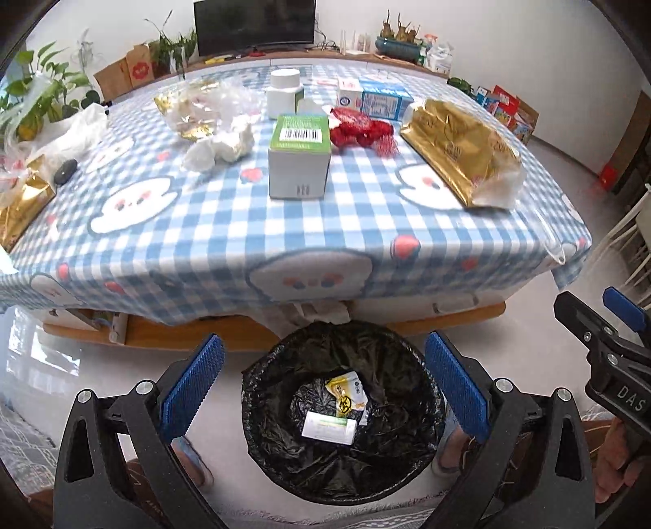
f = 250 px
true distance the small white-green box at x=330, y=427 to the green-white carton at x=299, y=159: 525 mm
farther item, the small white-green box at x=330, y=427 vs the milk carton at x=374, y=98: the small white-green box
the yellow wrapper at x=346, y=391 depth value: 513 mm
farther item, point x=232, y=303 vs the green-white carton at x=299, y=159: point x=232, y=303
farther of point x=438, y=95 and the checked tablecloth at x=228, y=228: point x=438, y=95
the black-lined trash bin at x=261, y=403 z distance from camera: 308 mm
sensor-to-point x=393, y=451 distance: 315 mm
